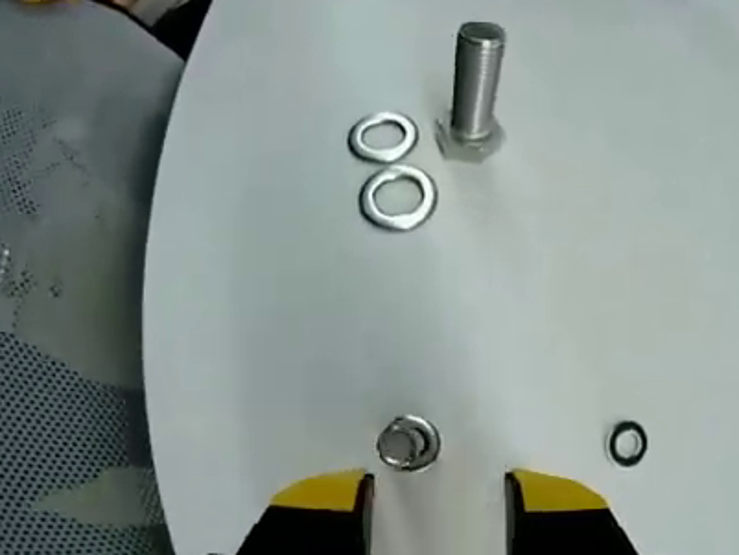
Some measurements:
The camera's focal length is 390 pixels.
The washer is roughly 2 centimetres across.
The estimated depth of the white desk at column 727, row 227 from the camera is 17 centimetres.
Going straight from the threaded stud at column 478, row 85 to the washer at column 406, row 443 covers 14 centimetres.
